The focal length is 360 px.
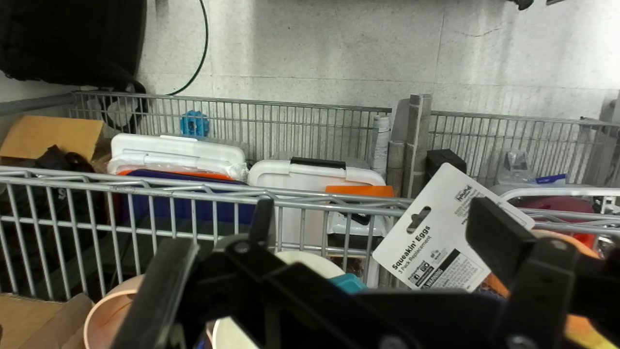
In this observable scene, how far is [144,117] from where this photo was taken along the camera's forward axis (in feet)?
3.316

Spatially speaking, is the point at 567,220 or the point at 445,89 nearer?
the point at 567,220

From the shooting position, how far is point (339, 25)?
3.000 ft

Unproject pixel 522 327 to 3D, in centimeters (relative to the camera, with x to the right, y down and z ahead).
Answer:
(4.4, 3.1, 7.3)

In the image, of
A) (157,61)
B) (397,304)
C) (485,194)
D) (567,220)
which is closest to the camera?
(397,304)

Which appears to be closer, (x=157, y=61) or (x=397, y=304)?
(x=397, y=304)

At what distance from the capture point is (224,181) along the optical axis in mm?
692

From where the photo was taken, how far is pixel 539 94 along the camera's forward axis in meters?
0.915

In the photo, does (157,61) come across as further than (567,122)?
Yes

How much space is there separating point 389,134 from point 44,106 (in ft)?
2.658

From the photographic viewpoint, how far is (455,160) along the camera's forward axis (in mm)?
778

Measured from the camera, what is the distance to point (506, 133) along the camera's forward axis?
34.55 inches

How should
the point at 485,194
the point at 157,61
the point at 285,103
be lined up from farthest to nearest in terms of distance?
the point at 157,61 → the point at 285,103 → the point at 485,194

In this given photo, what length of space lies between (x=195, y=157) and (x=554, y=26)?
90.2cm

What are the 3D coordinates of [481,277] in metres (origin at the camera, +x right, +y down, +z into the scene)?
(0.132, 0.079, 0.272)

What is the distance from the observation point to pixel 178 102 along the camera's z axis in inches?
38.68

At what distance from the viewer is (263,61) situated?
0.953 metres

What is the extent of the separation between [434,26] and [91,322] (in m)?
0.922

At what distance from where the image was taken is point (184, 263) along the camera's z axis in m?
0.104

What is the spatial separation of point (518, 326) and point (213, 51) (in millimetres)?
996

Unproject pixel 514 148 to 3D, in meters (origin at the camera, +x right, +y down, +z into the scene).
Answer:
(0.513, -0.064, 0.891)

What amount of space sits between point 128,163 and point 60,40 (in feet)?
0.860

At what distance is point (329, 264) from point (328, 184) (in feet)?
1.402
